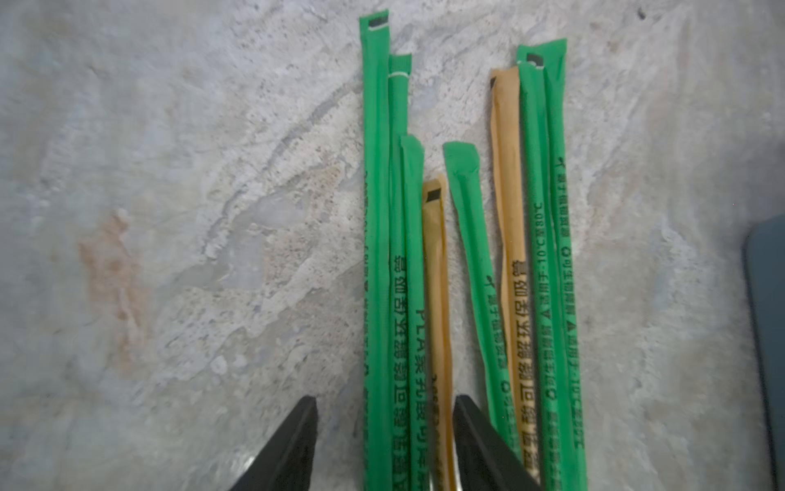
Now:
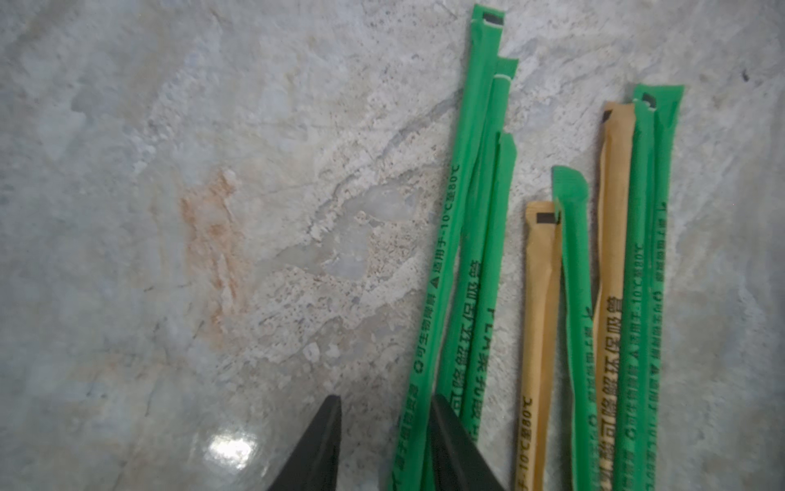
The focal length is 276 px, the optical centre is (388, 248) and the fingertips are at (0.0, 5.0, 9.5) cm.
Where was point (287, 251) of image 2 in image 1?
[184, 273]
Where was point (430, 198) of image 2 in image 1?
[320, 198]
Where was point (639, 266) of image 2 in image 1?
[540, 225]
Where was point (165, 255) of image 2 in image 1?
[69, 298]
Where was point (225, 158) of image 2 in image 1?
[116, 198]
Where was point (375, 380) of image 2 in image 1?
[285, 381]
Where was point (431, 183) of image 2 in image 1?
[319, 183]
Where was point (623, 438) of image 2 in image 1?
[544, 400]
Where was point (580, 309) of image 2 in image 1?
[482, 278]
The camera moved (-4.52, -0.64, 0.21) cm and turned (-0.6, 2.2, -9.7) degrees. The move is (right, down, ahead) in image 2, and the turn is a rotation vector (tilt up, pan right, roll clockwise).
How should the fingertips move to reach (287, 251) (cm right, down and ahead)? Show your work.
In image 1: (184, 273)
Lens distortion: small
Without the rotation = (184, 273) rotated by (0.6, -2.2, 9.7) degrees = (166, 234)
Shift in x = 166 - 287 = -121 px
Pixels from centre = 166 - 388 = -222 px
Depth = (focal length · move right - pixels from centre · move ahead) / shift = (276 · (-4.52) - (-222) · 0.21) / (-121) = (-1247.52 - (-46.62)) / (-121) = -1200.9 / (-121) = 9.9 cm
Right of the camera = (x - centre x) · depth / focal length = (287 - 388) · 9.9 / 276 = -3.6 cm
Down from the camera = (y - centre y) · depth / focal length = (251 - 248) · 9.9 / 276 = 0.1 cm
Offset = (right, down, depth) - fingertips = (-3.6, 0.1, 9.9) - (0.0, 5.0, 9.5) = (-3.6, -4.9, 0.4) cm
Is that point where the fingertips would close? no
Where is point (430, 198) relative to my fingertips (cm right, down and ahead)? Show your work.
In image 1: (320, 198)
Lens distortion: small
Without the rotation = (320, 198) rotated by (0.6, -2.2, 9.7) degrees = (318, 183)
Shift in x = 318 - 430 = -112 px
Pixels from centre = 318 - 388 = -70 px
Depth = (focal length · move right - pixels from centre · move ahead) / shift = (276 · (-4.52) - (-70) · 0.21) / (-112) = (-1247.52 - (-14.7)) / (-112) = -1232.82 / (-112) = 11.0 cm
Right of the camera = (x - centre x) · depth / focal length = (430 - 388) · 11.0 / 276 = 1.7 cm
Down from the camera = (y - centre y) · depth / focal length = (198 - 248) · 11.0 / 276 = -2.0 cm
Offset = (right, down, depth) - fingertips = (1.7, -2.0, 11.0) - (0.0, 5.0, 9.5) = (1.7, -7.0, 1.5) cm
Is that point where the fingertips would close? no
